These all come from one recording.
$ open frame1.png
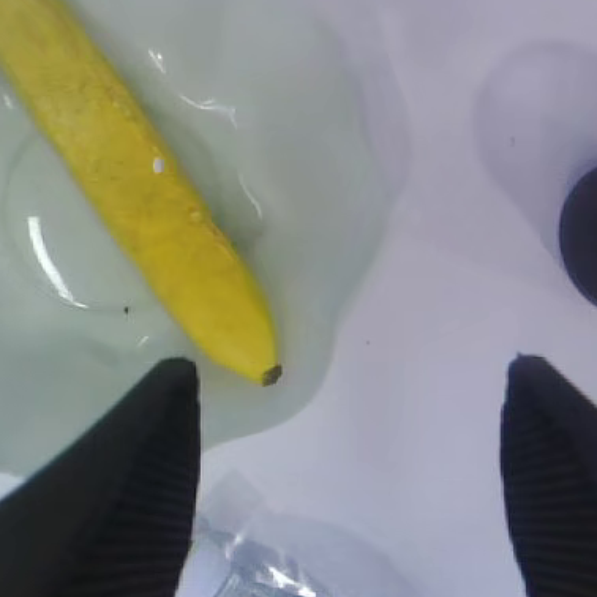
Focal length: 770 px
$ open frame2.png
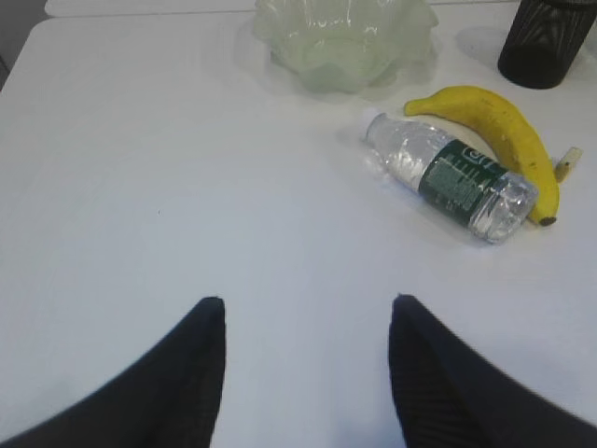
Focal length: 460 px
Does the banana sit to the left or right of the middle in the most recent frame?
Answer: Right.
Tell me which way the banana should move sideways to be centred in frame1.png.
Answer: Right.
